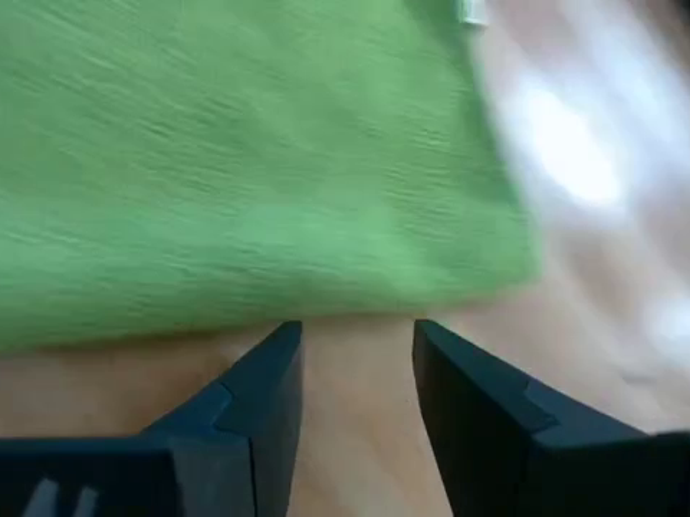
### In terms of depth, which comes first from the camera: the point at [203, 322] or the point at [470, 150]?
The point at [203, 322]

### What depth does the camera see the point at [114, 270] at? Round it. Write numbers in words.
Ten centimetres

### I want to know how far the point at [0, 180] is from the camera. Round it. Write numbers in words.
Ten centimetres

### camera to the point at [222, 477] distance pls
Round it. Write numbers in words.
Four centimetres

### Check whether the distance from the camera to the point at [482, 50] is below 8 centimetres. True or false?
False

